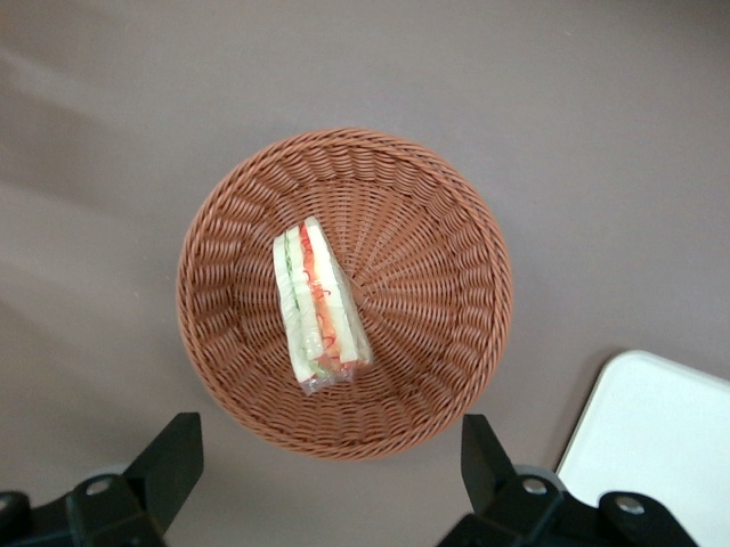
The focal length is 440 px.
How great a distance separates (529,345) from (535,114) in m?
0.23

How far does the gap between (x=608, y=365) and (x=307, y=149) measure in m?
0.35

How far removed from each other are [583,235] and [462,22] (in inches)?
9.14

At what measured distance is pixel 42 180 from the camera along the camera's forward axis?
42.7 centimetres

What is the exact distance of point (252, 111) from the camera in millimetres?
419

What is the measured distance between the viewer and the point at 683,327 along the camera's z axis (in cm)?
43.9

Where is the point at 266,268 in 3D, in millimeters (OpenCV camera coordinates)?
(-97, -11, 423)

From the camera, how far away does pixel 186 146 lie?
0.42m

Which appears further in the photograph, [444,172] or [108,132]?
[108,132]

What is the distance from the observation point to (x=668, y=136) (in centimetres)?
41.9

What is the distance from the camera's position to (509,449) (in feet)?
1.49

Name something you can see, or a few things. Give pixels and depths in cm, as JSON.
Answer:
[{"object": "cream tray", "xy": [662, 445], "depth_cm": 45.1}, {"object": "sandwich", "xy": [321, 303], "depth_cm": 34.0}, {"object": "round reddish-brown wicker basket", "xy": [434, 229], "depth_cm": 41.9}]

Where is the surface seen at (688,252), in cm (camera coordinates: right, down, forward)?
(31.4, -2.7, 43.1)

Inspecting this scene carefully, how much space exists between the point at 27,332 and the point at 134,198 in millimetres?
176

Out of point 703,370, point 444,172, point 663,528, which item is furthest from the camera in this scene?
point 703,370

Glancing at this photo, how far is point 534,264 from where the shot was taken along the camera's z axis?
433mm

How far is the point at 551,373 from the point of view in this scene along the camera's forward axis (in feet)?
1.46

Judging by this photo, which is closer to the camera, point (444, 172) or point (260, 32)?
point (444, 172)
